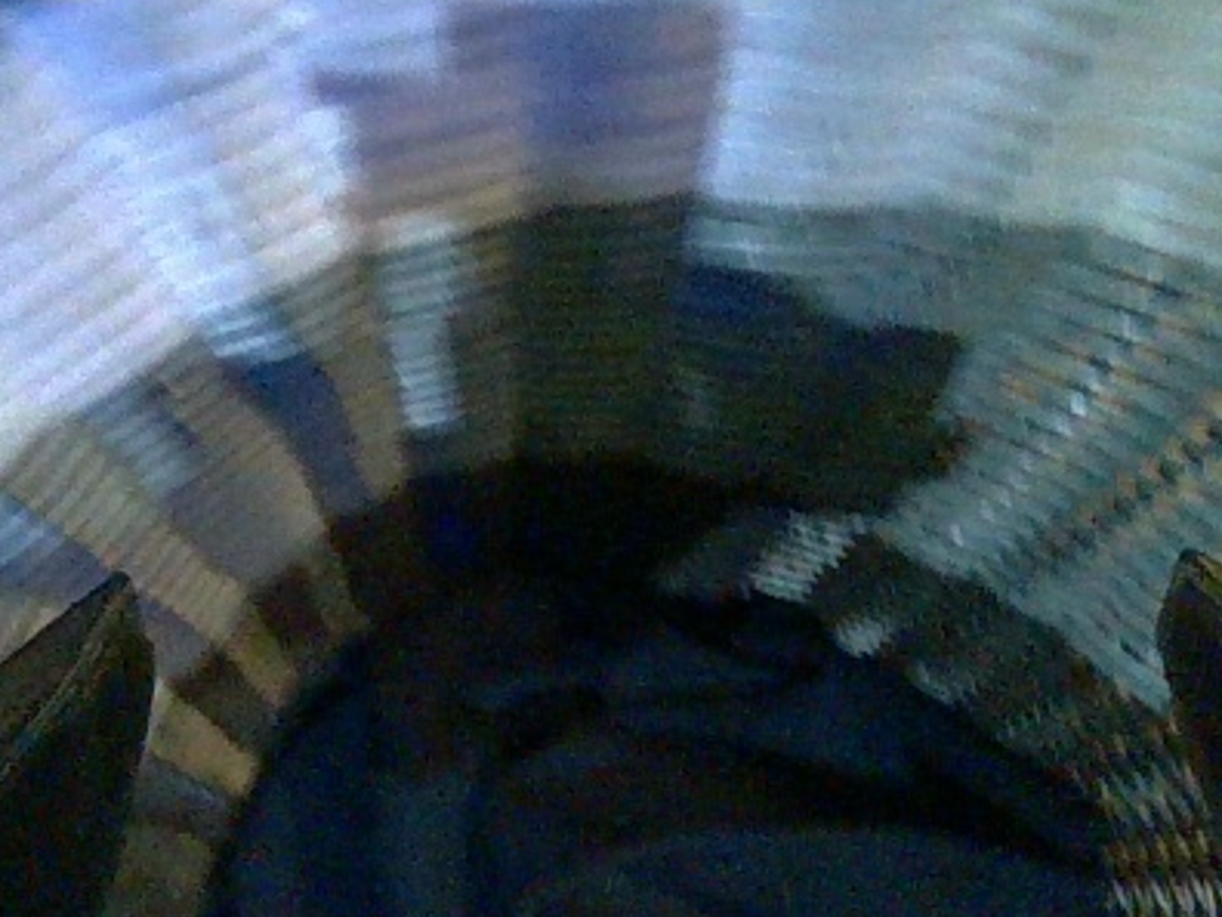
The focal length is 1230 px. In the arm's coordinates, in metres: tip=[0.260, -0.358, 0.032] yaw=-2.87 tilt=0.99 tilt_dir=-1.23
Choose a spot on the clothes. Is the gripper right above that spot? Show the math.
Clothes: pixel (674, 862)
Spot straight below the gripper: (635, 827)
Error right in the image ≈ 0.010 m
Error up in the image ≈ -0.009 m
Image right, in the arm's axes = (cos(yaw), sin(yaw)) = (cos(-2.87), sin(-2.87)) = (-0.963, -0.268)
Image up, in the arm's axes = (-sin(yaw), cos(yaw)) = (0.268, -0.963)
Move = error right × image right + error up × image up = 0.010 × (-0.963, -0.268) + (-0.009) × (0.268, -0.963) = (-0.012, 0.006) m
Goal = tip + move = (0.260, -0.358) + (-0.012, 0.006) = (0.248, -0.352) m
Length of the move = √((-0.012)² + 0.006²) = 0.013 m
Lined up (within 0.02 m)? 0.013 < 0.02, so yes
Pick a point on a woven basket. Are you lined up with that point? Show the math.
Woven basket: pixel (1019, 186)
Spot straight below the gripper: (635, 827)
Error right in the image ≈ 0.083 m
Error up in the image ≈ 0.116 m
Image right, in the arm's axes = (cos(yaw), sin(yaw)) = (cos(-2.87), sin(-2.87)) = (-0.963, -0.268)
Image up, in the arm's axes = (-sin(yaw), cos(yaw)) = (0.268, -0.963)
Move = error right × image right + error up × image up = 0.083 × (-0.963, -0.268) + 0.116 × (0.268, -0.963) = (-0.049, -0.134) m
Goal = tip + move = (0.260, -0.358) + (-0.049, -0.134) = (0.211, -0.492) m
Length of the move = √((-0.049)² + (-0.134)²) = 0.143 m
Lined up (within 0.02 m)? 0.143 ≥ 0.02, so no
